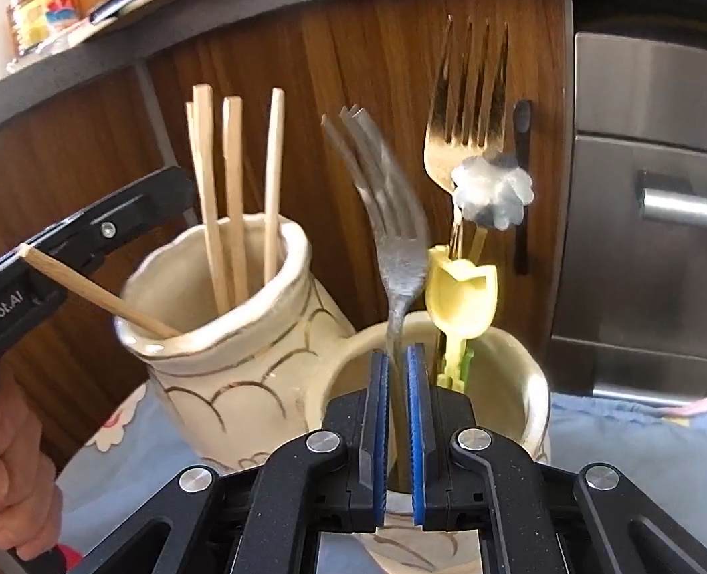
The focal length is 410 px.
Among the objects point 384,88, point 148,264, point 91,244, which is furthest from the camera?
point 384,88

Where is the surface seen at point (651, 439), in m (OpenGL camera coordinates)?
(0.176, -0.097, -0.189)

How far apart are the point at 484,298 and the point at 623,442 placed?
0.166m

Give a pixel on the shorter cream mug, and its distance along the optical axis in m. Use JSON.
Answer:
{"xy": [501, 387], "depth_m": 0.143}

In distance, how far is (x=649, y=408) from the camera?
0.702 ft

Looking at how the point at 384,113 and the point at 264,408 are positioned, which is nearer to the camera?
the point at 264,408

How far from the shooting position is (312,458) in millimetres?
76

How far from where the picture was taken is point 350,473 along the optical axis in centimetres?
7.8

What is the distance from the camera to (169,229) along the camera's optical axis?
52.6 centimetres

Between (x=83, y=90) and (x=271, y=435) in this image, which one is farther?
(x=83, y=90)

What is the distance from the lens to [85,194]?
0.405 metres

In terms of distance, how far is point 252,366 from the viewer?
0.134m

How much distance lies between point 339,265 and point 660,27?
396 millimetres

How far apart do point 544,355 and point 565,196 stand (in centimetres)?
18.8

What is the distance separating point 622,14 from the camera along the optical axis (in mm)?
196

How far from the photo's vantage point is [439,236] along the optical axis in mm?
377

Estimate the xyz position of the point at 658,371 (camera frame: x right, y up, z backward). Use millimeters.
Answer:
(315, -96, -339)

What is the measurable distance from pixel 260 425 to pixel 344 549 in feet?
0.369
